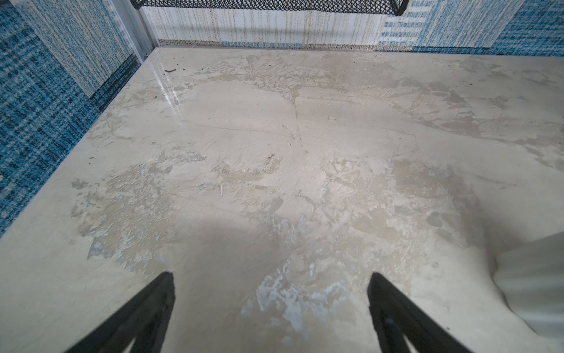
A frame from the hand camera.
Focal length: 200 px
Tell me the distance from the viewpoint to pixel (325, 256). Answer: Pixel (325, 256) sits about 0.16 m away.
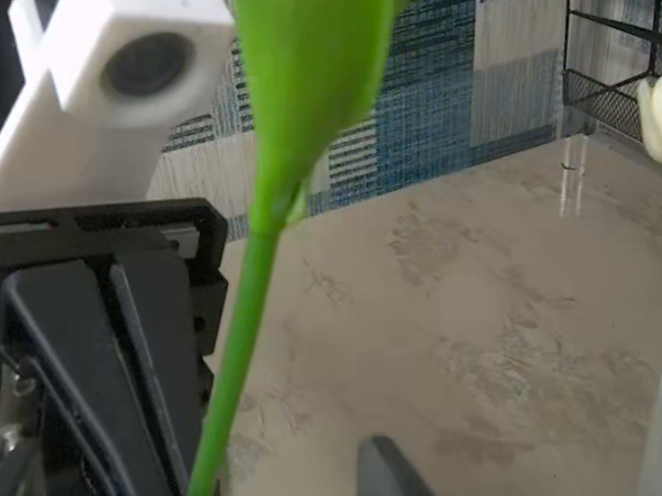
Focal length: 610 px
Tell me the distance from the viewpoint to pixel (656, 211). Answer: Pixel (656, 211) sits about 0.76 m away.
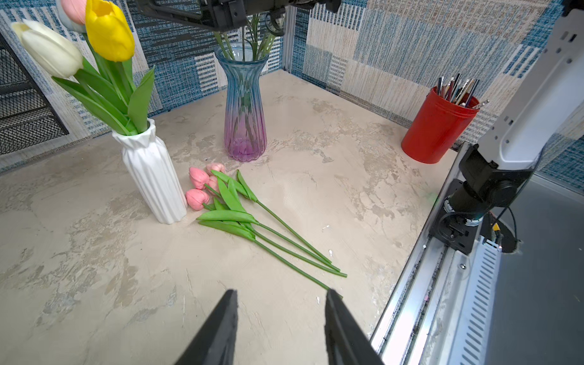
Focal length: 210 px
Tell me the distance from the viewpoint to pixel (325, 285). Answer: Pixel (325, 285) sits about 0.35 m away.
